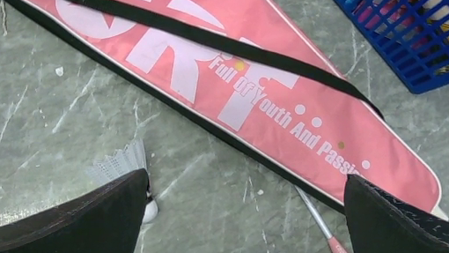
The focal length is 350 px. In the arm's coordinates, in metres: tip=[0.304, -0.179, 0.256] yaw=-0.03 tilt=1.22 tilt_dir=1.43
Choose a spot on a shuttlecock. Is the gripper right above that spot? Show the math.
Shuttlecock: pixel (129, 159)
Going straight down, the gripper lands at: (184, 222)
Error right in the image ≈ -0.063 m
Error up in the image ≈ 0.061 m
Image right, in the arm's axes = (cos(yaw), sin(yaw)) = (cos(-0.03), sin(-0.03)) = (1.000, -0.030)
Image up, in the arm's axes = (-sin(yaw), cos(yaw)) = (0.030, 1.000)
Move = error right × image right + error up × image up = -0.063 × (1.000, -0.030) + 0.061 × (0.030, 1.000) = (-0.061, 0.063) m
New position = tip + move = (0.304, -0.179) + (-0.061, 0.063) = (0.243, -0.116) m
Length of the move = √((-0.061)² + 0.063²) = 0.088 m
Lined up (within 0.02 m)? 0.088 ≥ 0.02, so no
